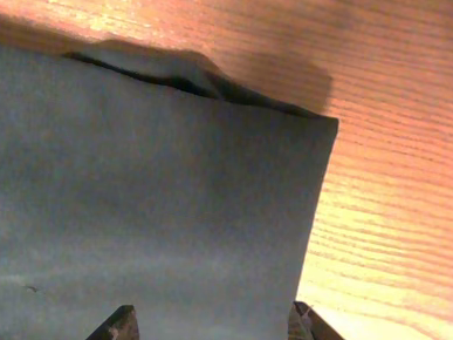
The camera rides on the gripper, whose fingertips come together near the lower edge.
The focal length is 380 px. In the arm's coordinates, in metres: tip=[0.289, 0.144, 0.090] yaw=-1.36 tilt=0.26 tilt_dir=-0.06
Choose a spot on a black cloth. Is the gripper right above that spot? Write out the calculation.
Black cloth: pixel (88, 183)
Spot straight below the gripper: (197, 231)
Offset right in the image: about -0.053 m
Offset up in the image: about 0.025 m
Image right, in the arm's axes = (cos(yaw), sin(yaw)) = (cos(-1.36), sin(-1.36)) = (0.209, -0.978)
Image up, in the arm's axes = (-sin(yaw), cos(yaw)) = (0.978, 0.209)
Move = offset right * image right + offset up * image up = -0.053 * (0.209, -0.978) + 0.025 * (0.978, 0.209) = (0.013, 0.057) m
Target = tip + move = (0.289, 0.144) + (0.013, 0.057) = (0.302, 0.201) m
Length of the move = sqrt(0.013^2 + 0.057^2) = 0.058 m
Lined up (within 0.02 m)? 0.058 >= 0.02, so no
